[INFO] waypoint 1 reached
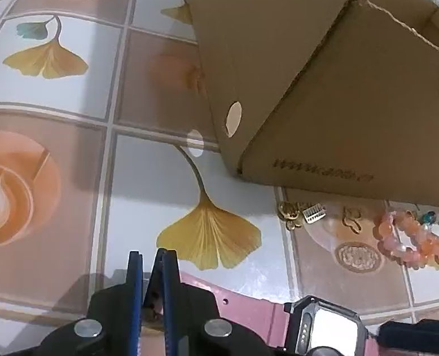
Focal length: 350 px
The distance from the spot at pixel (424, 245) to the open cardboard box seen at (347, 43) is 18.8 cm.
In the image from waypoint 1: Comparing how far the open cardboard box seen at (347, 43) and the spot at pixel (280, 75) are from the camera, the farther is the spot at pixel (280, 75).
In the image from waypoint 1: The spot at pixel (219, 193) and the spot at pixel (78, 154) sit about 7.4 cm from each other.
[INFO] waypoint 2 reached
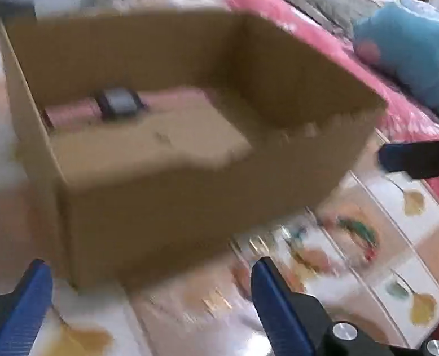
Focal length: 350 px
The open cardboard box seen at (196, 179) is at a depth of 18.5 cm.
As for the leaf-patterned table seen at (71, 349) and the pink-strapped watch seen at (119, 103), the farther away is the pink-strapped watch.
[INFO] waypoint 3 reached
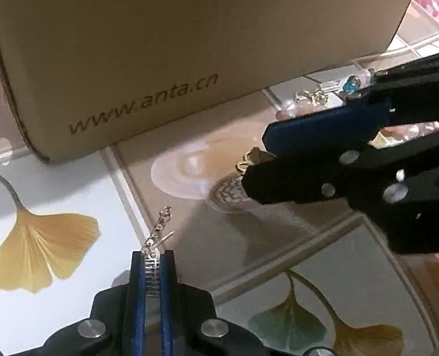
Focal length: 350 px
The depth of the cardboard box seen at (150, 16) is 11.6 cm.
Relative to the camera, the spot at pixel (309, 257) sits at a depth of 14.6 cm.
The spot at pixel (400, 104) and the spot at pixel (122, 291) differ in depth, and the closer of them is the spot at pixel (122, 291).
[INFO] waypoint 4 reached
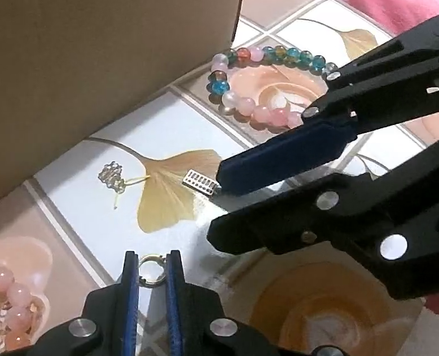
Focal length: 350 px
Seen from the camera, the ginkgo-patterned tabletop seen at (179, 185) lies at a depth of 15.7 cm.
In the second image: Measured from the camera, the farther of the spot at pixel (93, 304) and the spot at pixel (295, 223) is the spot at pixel (295, 223).
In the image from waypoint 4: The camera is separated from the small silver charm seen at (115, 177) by 15.3 cm.
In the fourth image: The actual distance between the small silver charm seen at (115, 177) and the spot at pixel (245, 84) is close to 10.1 cm.
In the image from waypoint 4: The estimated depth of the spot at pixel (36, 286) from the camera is 11.7 cm.
